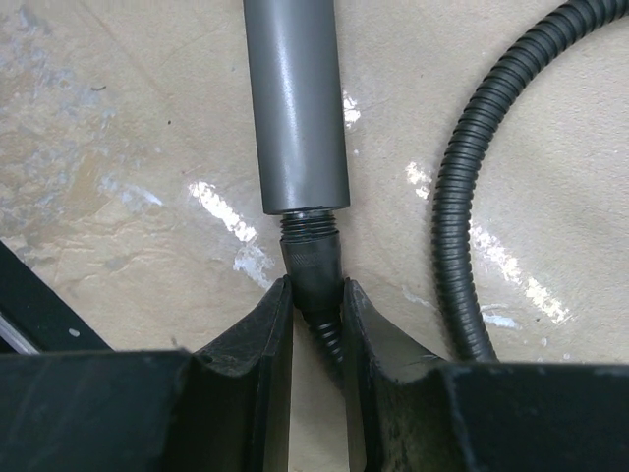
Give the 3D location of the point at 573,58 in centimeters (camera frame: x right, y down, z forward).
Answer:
(9.1, -6.7, 13.9)

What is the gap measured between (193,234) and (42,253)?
0.068 metres

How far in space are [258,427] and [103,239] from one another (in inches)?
5.12

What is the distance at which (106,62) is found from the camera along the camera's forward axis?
15.5 centimetres

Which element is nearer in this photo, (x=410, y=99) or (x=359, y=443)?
(x=359, y=443)

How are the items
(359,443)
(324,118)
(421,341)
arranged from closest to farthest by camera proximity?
1. (359,443)
2. (324,118)
3. (421,341)

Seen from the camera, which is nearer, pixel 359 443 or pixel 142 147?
pixel 359 443

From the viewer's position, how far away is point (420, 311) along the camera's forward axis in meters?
0.151

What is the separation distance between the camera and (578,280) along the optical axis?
14.5 centimetres

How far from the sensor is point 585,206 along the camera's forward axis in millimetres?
142

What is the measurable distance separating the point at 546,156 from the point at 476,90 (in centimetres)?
3.7

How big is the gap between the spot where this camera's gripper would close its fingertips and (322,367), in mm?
33

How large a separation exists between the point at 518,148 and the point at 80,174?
0.175m

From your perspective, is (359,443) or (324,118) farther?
(324,118)

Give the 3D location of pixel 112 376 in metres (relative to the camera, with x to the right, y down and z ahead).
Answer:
(-0.018, 0.011, 0.033)

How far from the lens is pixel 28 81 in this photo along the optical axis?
0.159 meters

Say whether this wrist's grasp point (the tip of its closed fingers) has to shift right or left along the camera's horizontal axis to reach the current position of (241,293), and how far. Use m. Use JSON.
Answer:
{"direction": "left", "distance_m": 0.032}

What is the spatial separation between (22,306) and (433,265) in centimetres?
19.1

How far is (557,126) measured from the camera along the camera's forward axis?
0.141m

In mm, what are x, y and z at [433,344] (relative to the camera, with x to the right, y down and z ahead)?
(44, 40, 152)

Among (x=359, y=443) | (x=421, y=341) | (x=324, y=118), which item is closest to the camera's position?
(x=359, y=443)

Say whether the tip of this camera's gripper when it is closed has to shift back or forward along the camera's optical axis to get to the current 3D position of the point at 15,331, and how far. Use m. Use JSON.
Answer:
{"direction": "forward", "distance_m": 0.033}

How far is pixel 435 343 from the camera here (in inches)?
5.97

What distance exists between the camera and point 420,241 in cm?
14.9

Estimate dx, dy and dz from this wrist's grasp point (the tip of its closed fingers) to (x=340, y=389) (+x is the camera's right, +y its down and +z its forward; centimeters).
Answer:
(0.9, 4.1, 0.5)

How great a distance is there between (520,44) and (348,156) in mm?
70

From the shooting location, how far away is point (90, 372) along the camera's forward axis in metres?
0.033
